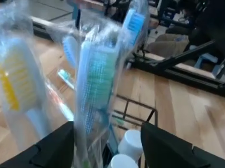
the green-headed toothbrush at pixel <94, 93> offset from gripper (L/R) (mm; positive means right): -9
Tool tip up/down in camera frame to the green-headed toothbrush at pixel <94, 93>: up
